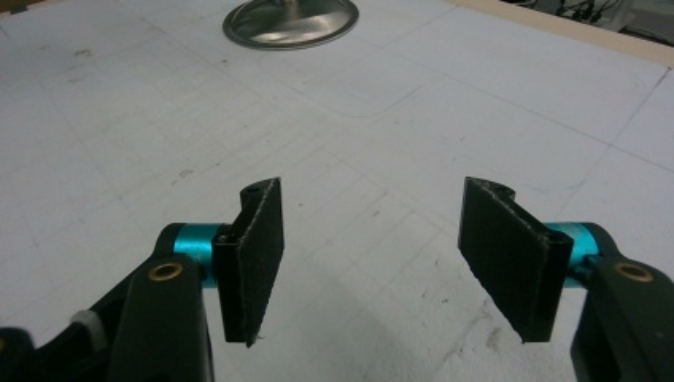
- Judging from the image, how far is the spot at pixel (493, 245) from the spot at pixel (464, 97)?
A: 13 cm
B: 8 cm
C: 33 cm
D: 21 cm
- D: 21 cm
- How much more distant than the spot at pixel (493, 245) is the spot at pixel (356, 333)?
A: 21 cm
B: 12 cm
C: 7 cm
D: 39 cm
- C: 7 cm
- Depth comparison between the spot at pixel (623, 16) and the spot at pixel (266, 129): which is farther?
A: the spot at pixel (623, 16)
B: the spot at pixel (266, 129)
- A: the spot at pixel (623, 16)
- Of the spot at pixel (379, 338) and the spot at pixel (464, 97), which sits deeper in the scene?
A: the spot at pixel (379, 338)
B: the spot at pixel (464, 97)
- B: the spot at pixel (464, 97)
